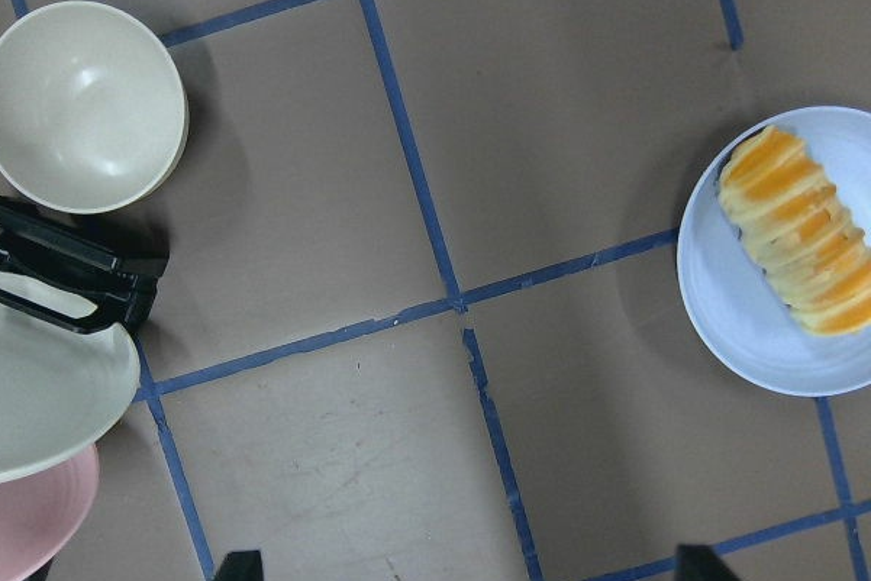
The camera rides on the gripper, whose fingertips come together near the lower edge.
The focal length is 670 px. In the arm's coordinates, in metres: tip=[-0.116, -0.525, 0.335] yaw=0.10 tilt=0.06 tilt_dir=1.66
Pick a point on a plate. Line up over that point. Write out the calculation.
Plate: pixel (736, 313)
Going straight down, the gripper lands at: (431, 377)
Gap right in the image ~ 0.224 m
Gap up in the image ~ 0.042 m
Image right, in the arm's axes = (cos(yaw), sin(yaw)) = (cos(0.10), sin(0.10)) = (0.995, 0.100)
Image up, in the arm's axes = (-sin(yaw), cos(yaw)) = (-0.100, 0.995)
Move = gap right * image right + gap up * image up = 0.224 * (0.995, 0.100) + 0.042 * (-0.100, 0.995) = (0.219, 0.064) m
New position = tip + move = (-0.116, -0.525) + (0.219, 0.064) = (0.103, -0.461) m
Distance to move = sqrt(0.219**2 + 0.064**2) = 0.228 m
Lined up to begin with (within 0.02 m)? 0.228 >= 0.02, so no
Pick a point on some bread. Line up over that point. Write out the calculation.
Bread: pixel (802, 236)
Going straight down, the gripper lands at: (431, 377)
Gap right in the image ~ 0.247 m
Gap up in the image ~ 0.094 m
Image right, in the arm's axes = (cos(yaw), sin(yaw)) = (cos(0.10), sin(0.10)) = (0.995, 0.100)
Image up, in the arm's axes = (-sin(yaw), cos(yaw)) = (-0.100, 0.995)
Move = gap right * image right + gap up * image up = 0.247 * (0.995, 0.100) + 0.094 * (-0.100, 0.995) = (0.236, 0.118) m
New position = tip + move = (-0.116, -0.525) + (0.236, 0.118) = (0.120, -0.407) m
Distance to move = sqrt(0.236**2 + 0.118**2) = 0.264 m
Lined up to begin with (within 0.02 m)? 0.264 >= 0.02, so no
